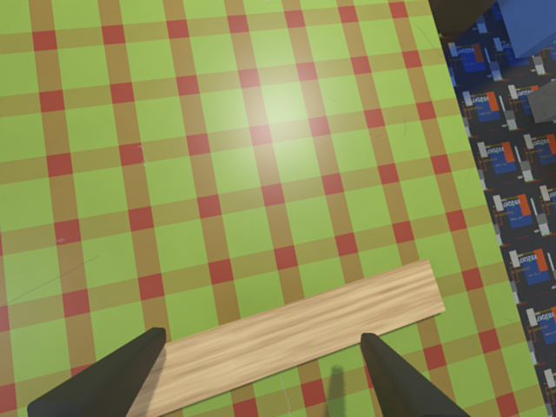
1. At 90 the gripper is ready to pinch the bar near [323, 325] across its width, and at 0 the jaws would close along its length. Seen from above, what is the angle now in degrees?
17 deg
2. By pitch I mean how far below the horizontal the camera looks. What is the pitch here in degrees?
80 deg
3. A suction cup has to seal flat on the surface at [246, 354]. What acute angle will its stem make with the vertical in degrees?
0 deg
